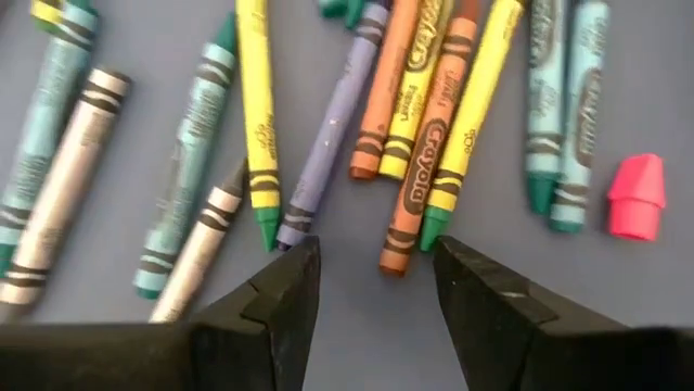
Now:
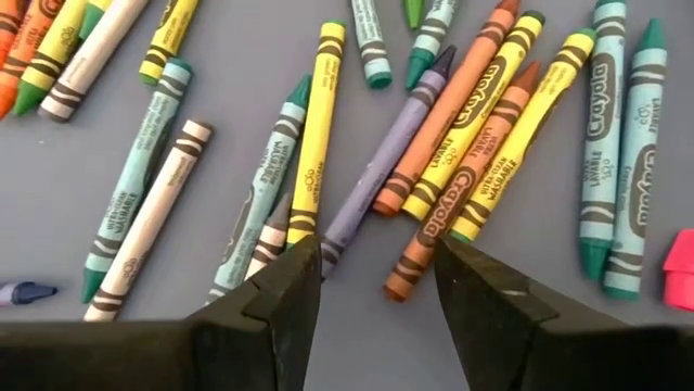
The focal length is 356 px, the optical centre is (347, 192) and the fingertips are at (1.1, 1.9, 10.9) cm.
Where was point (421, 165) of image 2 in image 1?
[386, 117]
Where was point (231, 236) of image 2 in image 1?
[161, 197]
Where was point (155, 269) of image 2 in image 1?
[78, 239]
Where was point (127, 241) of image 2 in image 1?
[40, 210]
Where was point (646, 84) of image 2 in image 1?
[590, 2]
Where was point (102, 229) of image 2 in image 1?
[7, 198]
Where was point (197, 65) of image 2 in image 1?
[104, 8]
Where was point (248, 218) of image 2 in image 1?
[180, 177]
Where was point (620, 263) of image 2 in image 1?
[566, 195]
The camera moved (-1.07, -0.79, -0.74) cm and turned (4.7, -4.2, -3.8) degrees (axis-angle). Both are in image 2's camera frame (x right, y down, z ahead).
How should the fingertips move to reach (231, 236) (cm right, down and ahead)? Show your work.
Match in image 1: (161, 197)
Lens distortion: small
With the camera's turn undone = (161, 197) rotated by (-4.7, 4.2, 3.8) degrees = (192, 214)
Parallax in x = 192 - 231 = -39 px
Pixels from centre = 192 - 347 = -155 px
Depth = (focal length * move right - pixels from centre * move ahead) / parallax = (356 * (-1.07) - (-155) * (-0.74)) / (-39) = (-380.92 - 114.7) / (-39) = -495.62 / (-39) = 12.7 cm
Right of the camera = (x - centre x) * depth / focal length = (231 - 347) * 12.7 / 356 = -4.1 cm
Down from the camera = (y - centre y) * depth / focal length = (236 - 192) * 12.7 / 356 = 1.6 cm
From the fingertips = (right, down, depth) - fingertips = (-4.1, 1.6, 12.7) - (1.1, 1.9, 10.9) = (-5.2, -0.3, 1.8) cm
Would the fingertips close on that exact spot? no
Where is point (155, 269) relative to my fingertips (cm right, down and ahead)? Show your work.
Match in image 1: (78, 239)
Lens distortion: small
With the camera's turn undone = (78, 239) rotated by (-4.7, 4.2, 3.8) degrees = (111, 249)
Parallax in x = 111 - 155 = -44 px
Pixels from centre = 111 - 347 = -236 px
Depth = (focal length * move right - pixels from centre * move ahead) / parallax = (356 * (-1.07) - (-236) * (-0.74)) / (-44) = (-380.92 - 174.64) / (-44) = -555.56 / (-44) = 12.6 cm
Right of the camera = (x - centre x) * depth / focal length = (155 - 347) * 12.6 / 356 = -6.8 cm
Down from the camera = (y - centre y) * depth / focal length = (269 - 192) * 12.6 / 356 = 2.7 cm
From the fingertips = (right, down, depth) - fingertips = (-6.8, 2.7, 12.6) - (1.1, 1.9, 10.9) = (-7.9, 0.8, 1.7) cm
Would the fingertips close on that exact spot? no
